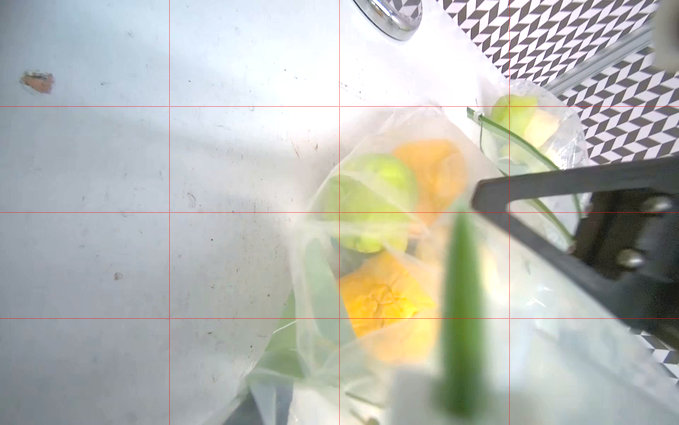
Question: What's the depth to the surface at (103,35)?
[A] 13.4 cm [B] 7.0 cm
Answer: A

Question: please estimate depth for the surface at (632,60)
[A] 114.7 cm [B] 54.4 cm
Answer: B

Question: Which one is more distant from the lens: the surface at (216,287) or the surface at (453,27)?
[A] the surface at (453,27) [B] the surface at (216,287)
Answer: A

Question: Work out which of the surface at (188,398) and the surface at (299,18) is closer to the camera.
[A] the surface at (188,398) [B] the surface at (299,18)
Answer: A

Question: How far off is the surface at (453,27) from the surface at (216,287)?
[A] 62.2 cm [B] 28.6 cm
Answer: A

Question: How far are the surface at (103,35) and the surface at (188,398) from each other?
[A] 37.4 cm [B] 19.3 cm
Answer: B

